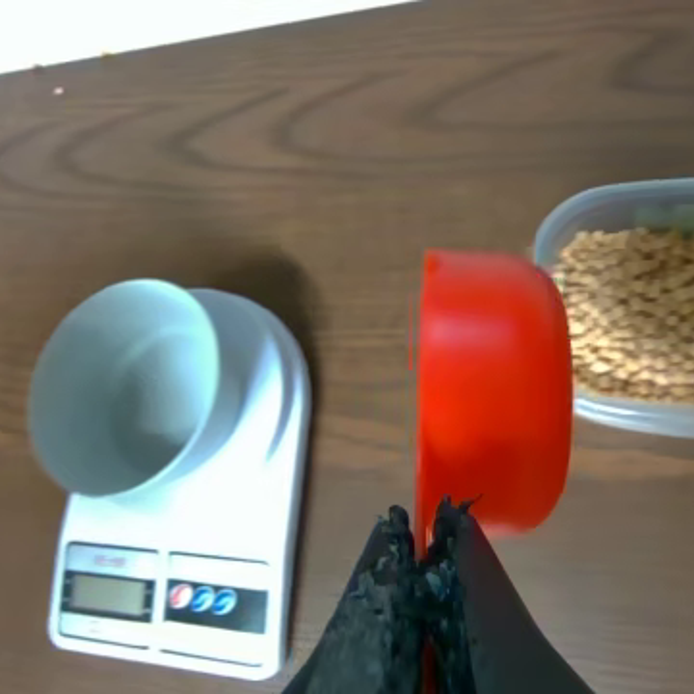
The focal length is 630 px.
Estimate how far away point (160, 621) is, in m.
0.36
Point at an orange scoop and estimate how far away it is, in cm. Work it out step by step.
Pixel: (492, 336)
Edge pixels: (418, 400), (571, 402)
Apparent size = √((571 − 418)² + (402 − 400)²) = 153 px
Real size ≈ 2.7 cm
Distance = focal length × real size ÷ apparent size = 630 × 2.7 ÷ 153 = 11.1 cm
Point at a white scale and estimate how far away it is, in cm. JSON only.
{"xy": [174, 550], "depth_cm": 36.4}
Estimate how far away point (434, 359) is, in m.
0.11
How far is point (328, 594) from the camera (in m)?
0.35
